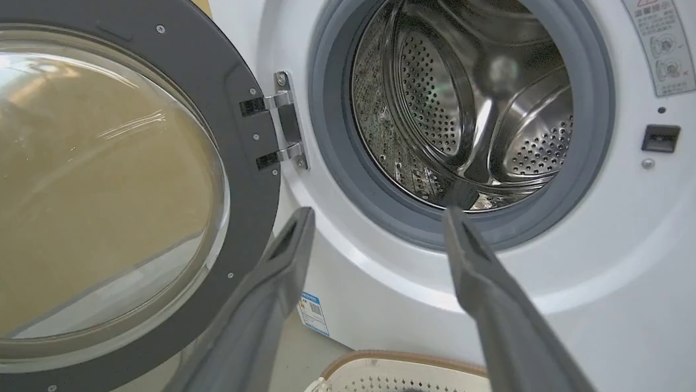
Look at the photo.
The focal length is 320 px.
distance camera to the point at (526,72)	589 millimetres
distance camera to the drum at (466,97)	671 millimetres
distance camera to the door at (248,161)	436 millimetres
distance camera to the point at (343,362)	481 millimetres
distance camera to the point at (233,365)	65 millimetres
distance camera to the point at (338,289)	567 millimetres
